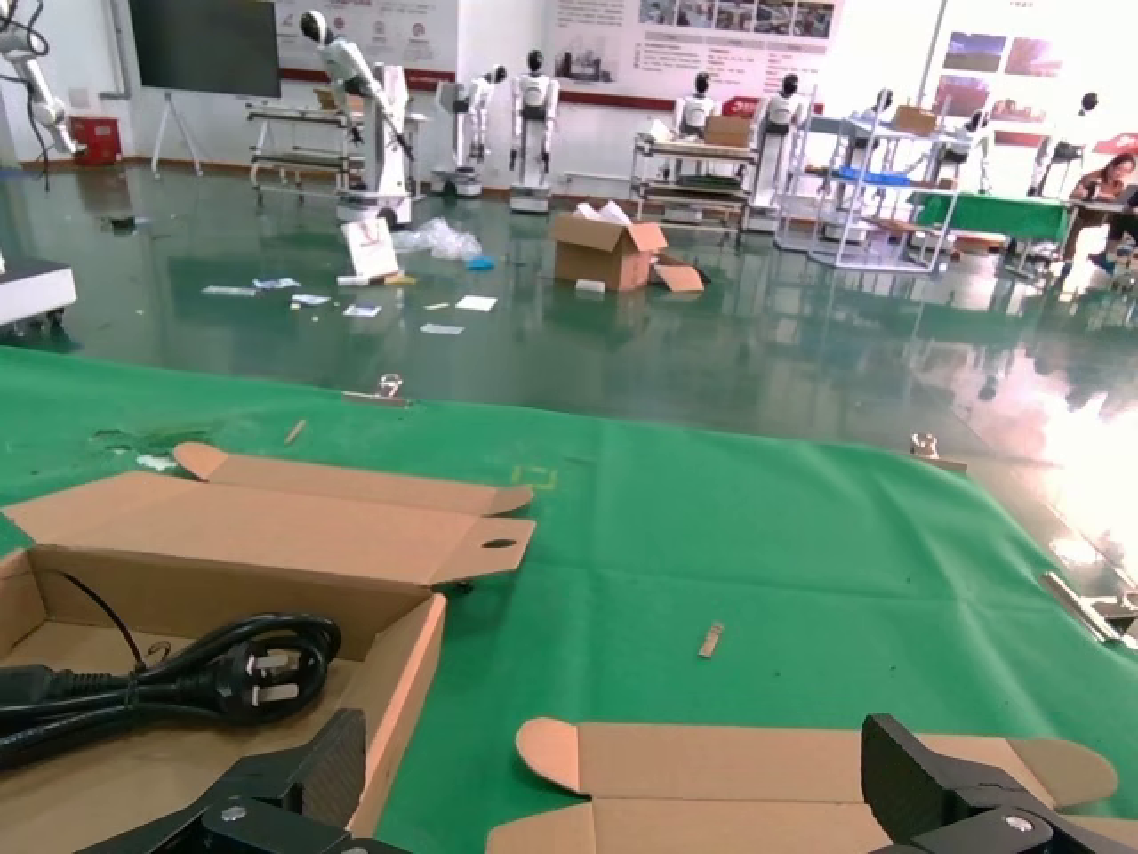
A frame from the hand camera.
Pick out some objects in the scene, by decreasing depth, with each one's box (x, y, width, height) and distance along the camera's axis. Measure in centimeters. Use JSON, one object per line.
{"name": "white humanoid robot", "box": [432, 64, 75, 133], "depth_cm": 573.2}
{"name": "white humanoid robot", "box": [510, 50, 50, 164], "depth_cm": 557.9}
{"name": "white humanoid robot", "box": [663, 71, 59, 153], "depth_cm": 544.1}
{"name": "red box", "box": [69, 117, 54, 48], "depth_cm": 542.6}
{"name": "black display screen", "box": [130, 0, 151, 98], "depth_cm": 537.0}
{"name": "white humanoid robot", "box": [750, 73, 54, 158], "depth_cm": 529.5}
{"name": "white humanoid robot", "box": [823, 89, 71, 155], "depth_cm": 516.6}
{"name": "white humanoid robot", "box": [301, 11, 112, 215], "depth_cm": 512.9}
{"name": "white humanoid robot", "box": [905, 110, 89, 84], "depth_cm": 489.6}
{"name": "white humanoid robot", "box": [1028, 93, 71, 103], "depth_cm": 483.0}
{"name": "clear plastic bag", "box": [393, 217, 89, 45], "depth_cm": 475.3}
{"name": "open cardboard box", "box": [551, 212, 151, 80], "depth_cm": 404.2}
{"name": "white paper sheet", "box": [455, 295, 43, 16], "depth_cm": 370.6}
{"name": "open cardboard box", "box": [0, 445, 533, 407], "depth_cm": 39.4}
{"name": "black power cable", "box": [0, 573, 341, 197], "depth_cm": 34.4}
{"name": "open cardboard box", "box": [487, 719, 651, 135], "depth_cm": 34.0}

